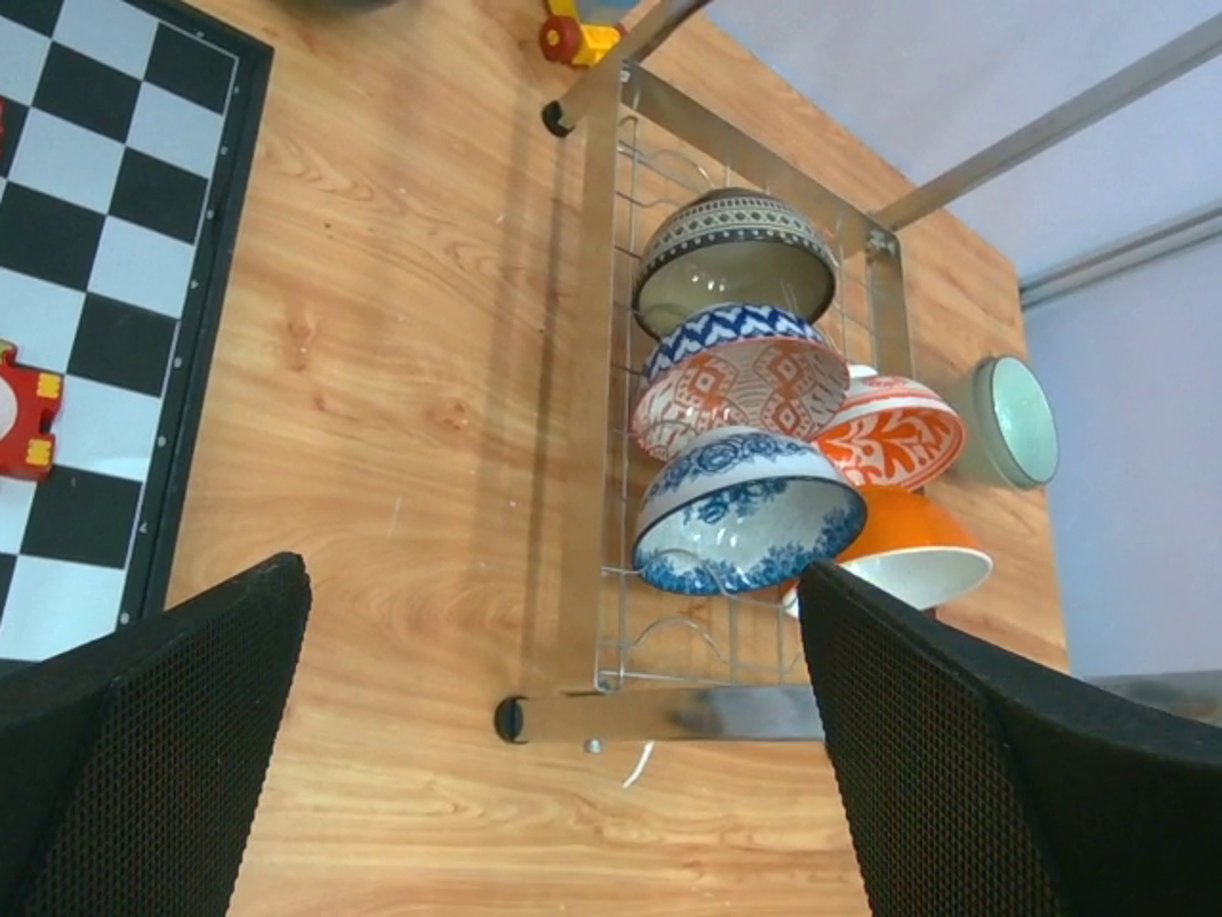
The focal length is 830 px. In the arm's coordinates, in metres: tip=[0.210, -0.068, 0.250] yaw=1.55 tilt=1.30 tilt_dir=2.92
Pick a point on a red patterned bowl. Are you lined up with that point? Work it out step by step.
Red patterned bowl: at (766, 383)
Going straight down, the gripper lands at: (203, 675)
Gap right in the image ≈ 0.269 m
Gap up in the image ≈ 0.184 m
Image right, in the arm's axes = (cos(yaw), sin(yaw)) = (cos(1.55), sin(1.55)) = (0.021, 1.000)
Image up, in the arm's axes = (-sin(yaw), cos(yaw)) = (-1.000, 0.021)
Move = gap right * image right + gap up * image up = 0.269 * (0.021, 1.000) + 0.184 * (-1.000, 0.021) = (-0.178, 0.273) m
Target = tip + move = (0.210, -0.068) + (-0.178, 0.273) = (0.032, 0.205) m
Length of the move = sqrt((-0.178)^2 + 0.273^2) = 0.326 m
Lined up (within 0.02 m)? 0.326 >= 0.02, so no
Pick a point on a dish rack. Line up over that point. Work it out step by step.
Dish rack: at (676, 667)
Going straight down, the gripper lands at: (203, 675)
Gap right in the image ≈ 0.268 m
Gap up in the image ≈ 0.027 m
Image right, in the arm's axes = (cos(yaw), sin(yaw)) = (cos(1.55), sin(1.55)) = (0.021, 1.000)
Image up, in the arm's axes = (-sin(yaw), cos(yaw)) = (-1.000, 0.021)
Move = gap right * image right + gap up * image up = 0.268 * (0.021, 1.000) + 0.027 * (-1.000, 0.021) = (-0.021, 0.269) m
Target = tip + move = (0.210, -0.068) + (-0.021, 0.269) = (0.189, 0.201) m
Length of the move = sqrt((-0.021)^2 + 0.269^2) = 0.270 m
Lined up before moving (within 0.02 m)? 0.270 >= 0.02, so no
